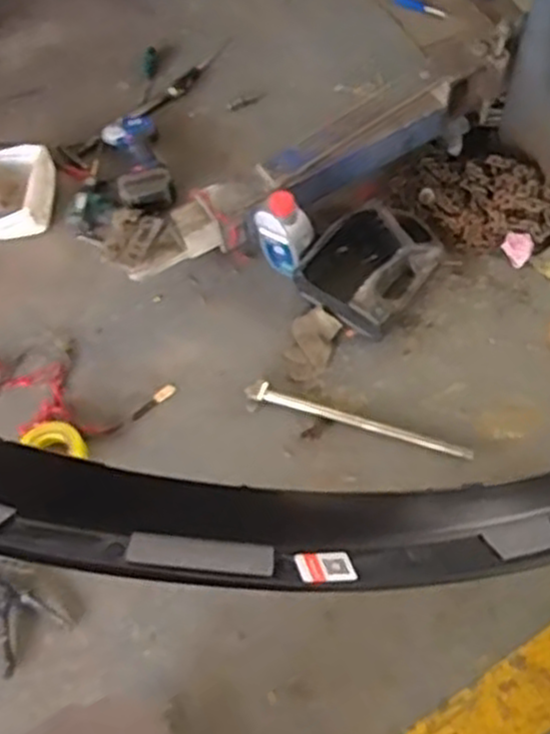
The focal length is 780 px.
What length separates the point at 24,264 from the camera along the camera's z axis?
5.538 ft

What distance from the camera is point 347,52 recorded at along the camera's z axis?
73.06 inches

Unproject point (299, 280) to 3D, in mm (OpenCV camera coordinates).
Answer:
(53, -183, 1592)

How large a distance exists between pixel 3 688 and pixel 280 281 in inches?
33.12

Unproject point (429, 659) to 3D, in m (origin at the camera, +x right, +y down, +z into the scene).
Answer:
(0.260, 0.474, 1.332)

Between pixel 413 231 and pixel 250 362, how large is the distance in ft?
1.491

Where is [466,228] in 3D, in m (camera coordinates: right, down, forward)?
(0.422, -0.307, 1.646)

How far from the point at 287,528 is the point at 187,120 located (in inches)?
61.73

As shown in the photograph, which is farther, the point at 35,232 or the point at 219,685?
the point at 35,232

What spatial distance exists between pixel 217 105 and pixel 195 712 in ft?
4.222

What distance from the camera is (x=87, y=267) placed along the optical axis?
5.538 ft

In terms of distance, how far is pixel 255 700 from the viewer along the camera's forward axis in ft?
4.321

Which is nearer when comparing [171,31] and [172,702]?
[172,702]

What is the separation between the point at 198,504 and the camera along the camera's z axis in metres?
0.408

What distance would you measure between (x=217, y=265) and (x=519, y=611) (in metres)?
0.881

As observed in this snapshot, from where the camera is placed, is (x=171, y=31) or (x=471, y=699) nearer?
(x=471, y=699)

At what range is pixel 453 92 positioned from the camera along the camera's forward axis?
1649 mm

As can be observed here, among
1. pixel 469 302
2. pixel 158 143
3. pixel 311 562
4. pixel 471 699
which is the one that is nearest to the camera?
pixel 311 562

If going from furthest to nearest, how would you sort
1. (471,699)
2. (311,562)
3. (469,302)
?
1. (469,302)
2. (471,699)
3. (311,562)

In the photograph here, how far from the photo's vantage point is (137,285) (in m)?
1.662

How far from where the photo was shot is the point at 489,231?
64.74 inches

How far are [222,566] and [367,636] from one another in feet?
3.390

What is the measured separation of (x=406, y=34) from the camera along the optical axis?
182.9 cm
